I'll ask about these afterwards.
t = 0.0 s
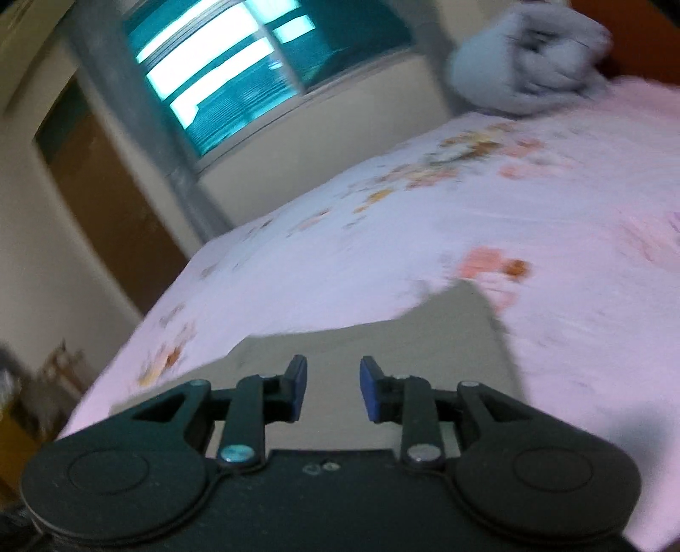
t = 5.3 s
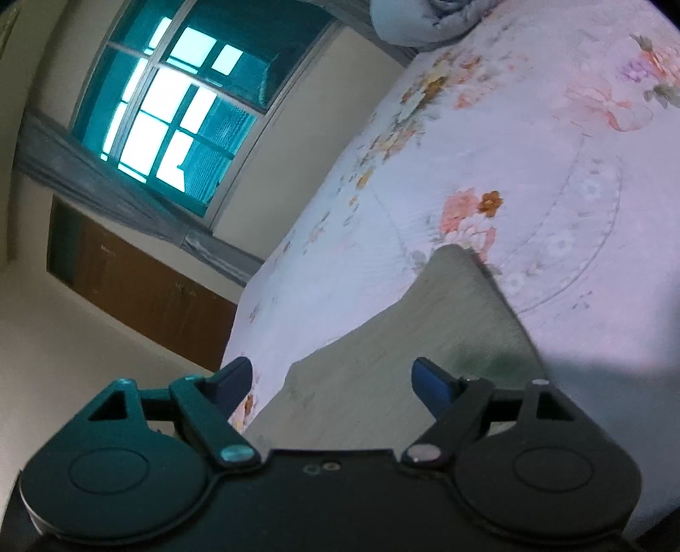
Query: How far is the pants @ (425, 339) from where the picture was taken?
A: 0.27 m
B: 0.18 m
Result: A
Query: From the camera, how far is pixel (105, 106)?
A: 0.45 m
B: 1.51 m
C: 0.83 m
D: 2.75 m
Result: B
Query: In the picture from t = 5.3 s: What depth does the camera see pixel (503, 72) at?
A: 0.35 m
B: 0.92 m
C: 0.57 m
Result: A
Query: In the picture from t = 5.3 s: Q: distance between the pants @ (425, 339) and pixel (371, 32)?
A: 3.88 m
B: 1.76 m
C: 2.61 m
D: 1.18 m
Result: B
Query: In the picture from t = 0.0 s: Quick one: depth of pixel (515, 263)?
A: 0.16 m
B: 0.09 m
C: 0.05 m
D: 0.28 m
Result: D
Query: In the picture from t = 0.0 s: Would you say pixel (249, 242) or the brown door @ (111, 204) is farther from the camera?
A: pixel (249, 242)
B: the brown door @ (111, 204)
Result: B
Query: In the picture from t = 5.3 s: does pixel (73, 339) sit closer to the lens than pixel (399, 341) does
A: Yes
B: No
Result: B
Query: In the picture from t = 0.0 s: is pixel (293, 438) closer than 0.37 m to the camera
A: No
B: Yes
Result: B
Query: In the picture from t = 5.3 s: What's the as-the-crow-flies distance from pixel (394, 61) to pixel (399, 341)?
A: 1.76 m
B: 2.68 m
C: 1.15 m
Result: A
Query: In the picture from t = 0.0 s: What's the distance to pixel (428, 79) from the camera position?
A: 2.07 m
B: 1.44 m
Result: B
